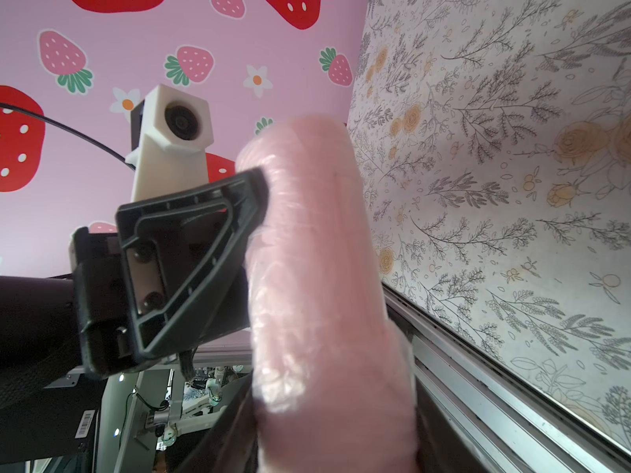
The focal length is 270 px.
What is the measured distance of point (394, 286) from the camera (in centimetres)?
37.7

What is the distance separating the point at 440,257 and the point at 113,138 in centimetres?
62.1

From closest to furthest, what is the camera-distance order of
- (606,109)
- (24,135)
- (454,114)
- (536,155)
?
(606,109) < (536,155) < (454,114) < (24,135)

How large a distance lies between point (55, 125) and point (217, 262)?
0.63 m

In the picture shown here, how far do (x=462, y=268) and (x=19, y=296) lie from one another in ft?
1.09

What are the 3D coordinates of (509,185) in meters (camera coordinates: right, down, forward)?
(0.180, -0.044, 0.235)

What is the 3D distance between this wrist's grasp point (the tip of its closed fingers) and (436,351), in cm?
24.8

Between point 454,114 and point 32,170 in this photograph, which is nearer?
point 454,114

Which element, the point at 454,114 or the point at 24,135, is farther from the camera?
the point at 24,135

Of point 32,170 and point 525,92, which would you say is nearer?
point 525,92

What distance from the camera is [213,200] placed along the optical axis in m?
0.10

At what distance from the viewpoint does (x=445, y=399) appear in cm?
27.5

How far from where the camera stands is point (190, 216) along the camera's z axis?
11.4 cm

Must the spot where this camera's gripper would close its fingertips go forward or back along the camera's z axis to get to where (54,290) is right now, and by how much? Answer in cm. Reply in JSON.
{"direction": "forward", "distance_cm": 5.9}

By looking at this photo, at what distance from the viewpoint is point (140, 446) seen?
0.70 m

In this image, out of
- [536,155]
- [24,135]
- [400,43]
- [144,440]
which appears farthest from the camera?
[144,440]

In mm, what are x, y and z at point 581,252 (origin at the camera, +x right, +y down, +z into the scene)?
(192, 11, 181)

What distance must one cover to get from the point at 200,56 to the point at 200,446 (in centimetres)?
65.9

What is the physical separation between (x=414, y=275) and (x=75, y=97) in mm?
660

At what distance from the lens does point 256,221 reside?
0.305 ft

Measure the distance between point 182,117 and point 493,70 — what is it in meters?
0.30

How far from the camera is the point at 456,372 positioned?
0.27 meters

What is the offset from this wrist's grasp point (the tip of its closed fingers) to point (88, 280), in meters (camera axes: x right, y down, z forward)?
(-0.098, -0.033, 0.018)

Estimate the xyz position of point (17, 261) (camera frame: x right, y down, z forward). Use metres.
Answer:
(-0.559, 0.045, 0.529)

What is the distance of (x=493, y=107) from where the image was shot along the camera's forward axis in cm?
25.8

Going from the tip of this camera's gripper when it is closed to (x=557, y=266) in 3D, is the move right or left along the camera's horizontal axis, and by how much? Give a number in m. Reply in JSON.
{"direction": "right", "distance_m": 0.180}

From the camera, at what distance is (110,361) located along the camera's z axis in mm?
118
